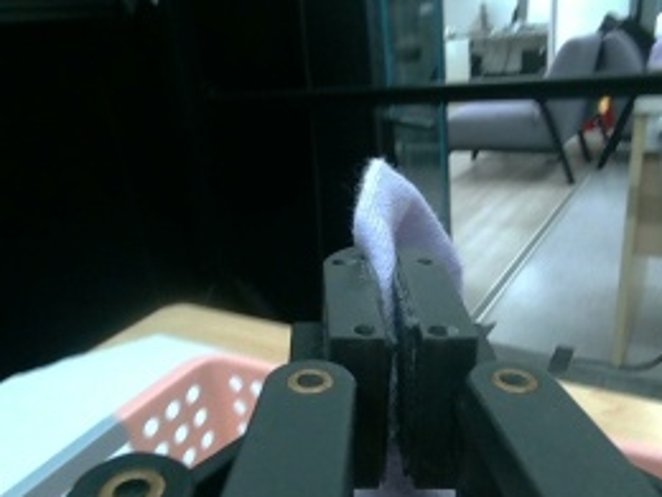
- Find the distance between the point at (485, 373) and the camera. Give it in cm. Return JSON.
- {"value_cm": 7}
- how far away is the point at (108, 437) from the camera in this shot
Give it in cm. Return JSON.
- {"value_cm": 26}
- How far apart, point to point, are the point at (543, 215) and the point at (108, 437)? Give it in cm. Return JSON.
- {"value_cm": 267}
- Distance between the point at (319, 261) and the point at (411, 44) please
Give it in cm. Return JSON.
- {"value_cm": 69}
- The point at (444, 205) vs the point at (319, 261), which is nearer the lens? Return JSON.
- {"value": "point at (319, 261)"}
